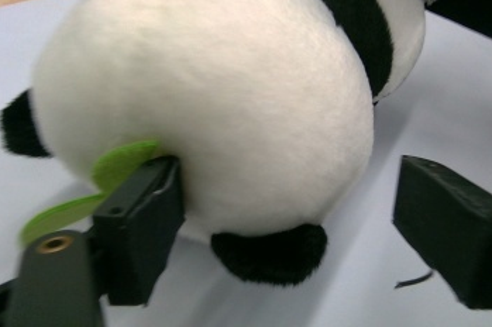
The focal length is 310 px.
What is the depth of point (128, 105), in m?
0.095
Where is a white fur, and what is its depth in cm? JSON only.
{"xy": [217, 71], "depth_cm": 9.4}
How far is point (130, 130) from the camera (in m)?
0.089
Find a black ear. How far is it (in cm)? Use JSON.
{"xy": [269, 267], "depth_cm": 11.0}
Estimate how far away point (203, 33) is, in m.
0.094
